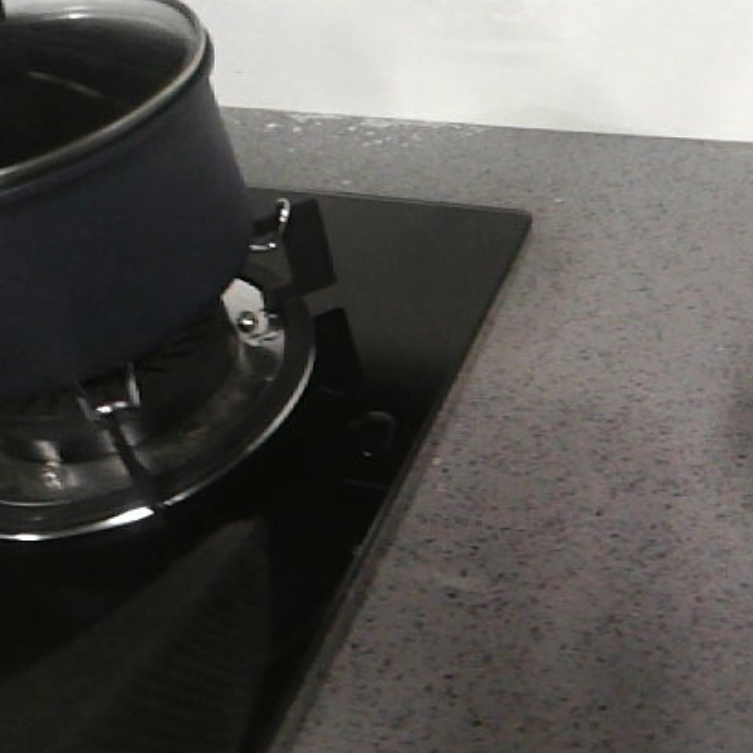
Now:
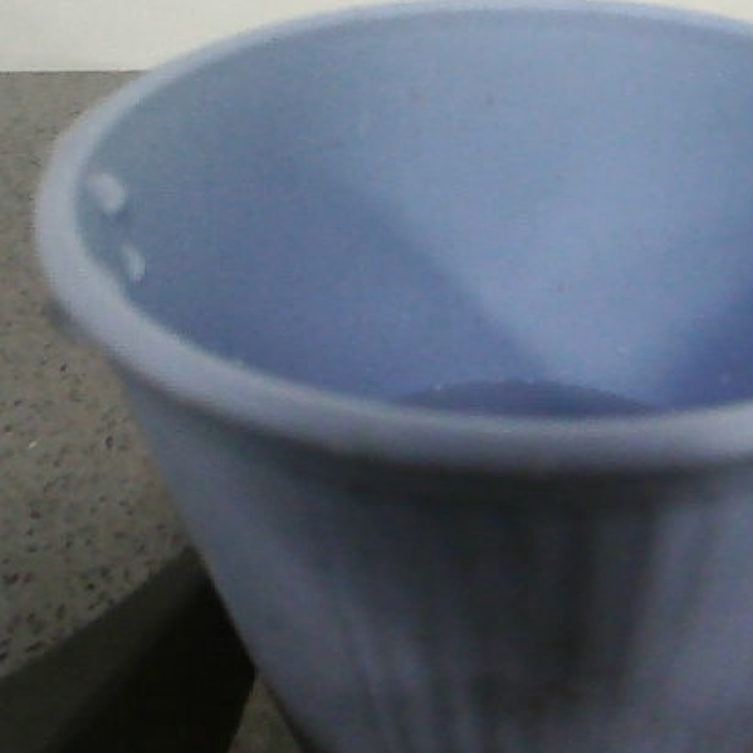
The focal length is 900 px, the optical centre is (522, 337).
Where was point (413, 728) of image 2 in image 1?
out of view
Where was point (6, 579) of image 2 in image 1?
[655, 465]
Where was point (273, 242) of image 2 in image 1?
out of view
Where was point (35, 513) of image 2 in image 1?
[661, 435]
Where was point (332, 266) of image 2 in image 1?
out of view
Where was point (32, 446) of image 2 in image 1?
[651, 398]
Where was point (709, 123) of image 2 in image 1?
out of view
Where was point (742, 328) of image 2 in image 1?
out of view
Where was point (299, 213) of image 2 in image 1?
out of view
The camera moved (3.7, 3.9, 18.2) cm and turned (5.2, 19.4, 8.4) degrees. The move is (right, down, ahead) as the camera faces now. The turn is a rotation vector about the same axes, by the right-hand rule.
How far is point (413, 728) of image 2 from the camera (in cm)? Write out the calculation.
Same point in image 1: out of view, so can't triangulate
Depth by eye ≈ 7.3 cm
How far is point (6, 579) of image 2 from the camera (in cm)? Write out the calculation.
Same point in image 1: (655, 465)
Lens distortion: small
Without the rotation = (655, 465) rotated by (-5.2, -19.4, -8.4) degrees = (372, 552)
Shift in x = 372 - 6 = 366 px
Pixels from centre = 372 - 522 = -150 px
Depth = (focal length × move right - pixels from centre × move ahead) / shift = (900 × 3.7 - (-150) × 18.2) / 366 = (3330 - (-2730)) / 366 = 6060 / 366 = 16.6 cm
